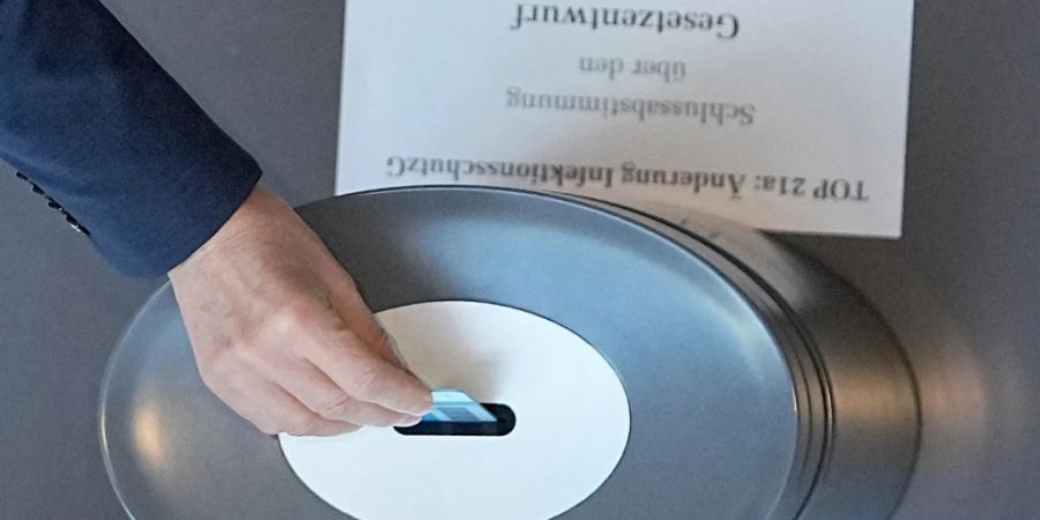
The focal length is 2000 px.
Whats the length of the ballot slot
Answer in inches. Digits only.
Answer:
2.8
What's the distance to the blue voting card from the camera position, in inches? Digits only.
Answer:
45.7
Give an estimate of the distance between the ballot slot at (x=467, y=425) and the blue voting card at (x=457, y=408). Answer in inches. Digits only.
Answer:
0.7
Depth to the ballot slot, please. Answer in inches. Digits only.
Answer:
46.2
